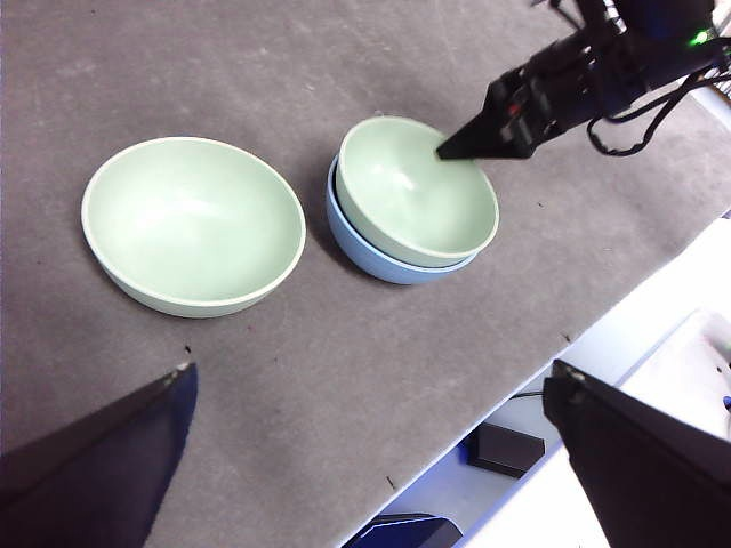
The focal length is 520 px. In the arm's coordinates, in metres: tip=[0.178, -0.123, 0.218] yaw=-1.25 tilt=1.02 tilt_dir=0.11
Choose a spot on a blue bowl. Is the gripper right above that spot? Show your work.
Blue bowl: at (366, 251)
Going straight down, the gripper lands at: (254, 534)
Error right in the image ≈ 0.050 m
Error up in the image ≈ 0.182 m
Image right, in the arm's axes = (cos(yaw), sin(yaw)) = (cos(-1.25), sin(-1.25)) = (0.315, -0.949)
Image up, in the arm's axes = (-sin(yaw), cos(yaw)) = (0.949, 0.315)
Move = error right × image right + error up × image up = 0.050 × (0.315, -0.949) + 0.182 × (0.949, 0.315) = (0.188, 0.010) m
Goal = tip + move = (0.178, -0.123) + (0.188, 0.010) = (0.366, -0.113) m
Distance to move = √(0.188² + 0.010²) = 0.188 m
Lined up (within 0.02 m)? 0.188 ≥ 0.02, so no
